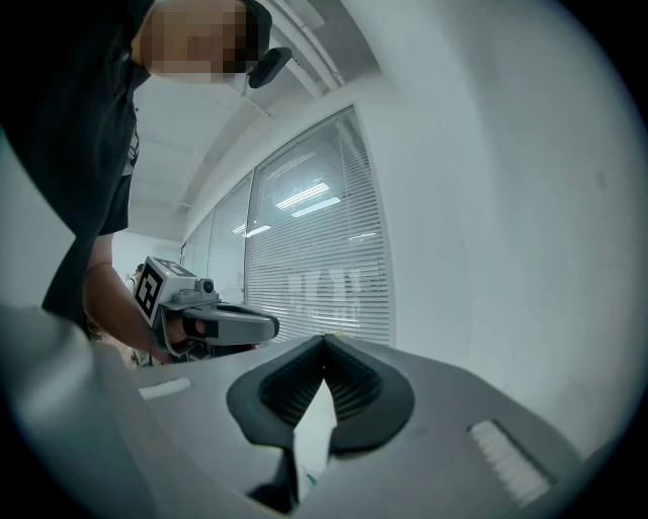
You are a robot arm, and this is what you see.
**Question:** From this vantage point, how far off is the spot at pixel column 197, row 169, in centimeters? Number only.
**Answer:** 215.2

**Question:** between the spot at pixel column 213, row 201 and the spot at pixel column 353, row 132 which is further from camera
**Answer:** spot at pixel column 213, row 201

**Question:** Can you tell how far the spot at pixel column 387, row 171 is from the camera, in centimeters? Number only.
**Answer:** 64.7

